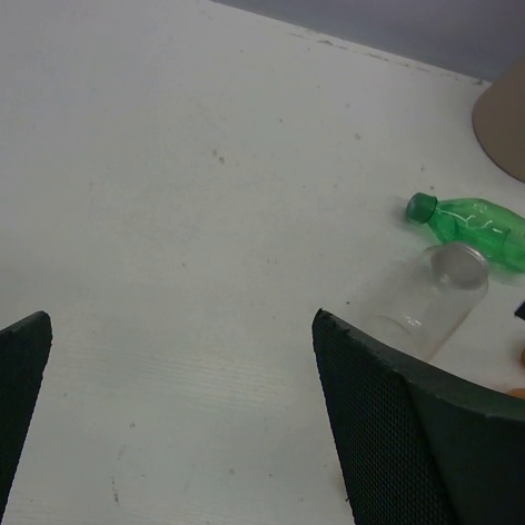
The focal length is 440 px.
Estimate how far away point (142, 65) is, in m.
0.501
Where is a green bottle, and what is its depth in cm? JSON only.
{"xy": [513, 241], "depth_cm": 45.0}
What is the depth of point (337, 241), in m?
0.466
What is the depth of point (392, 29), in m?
0.597
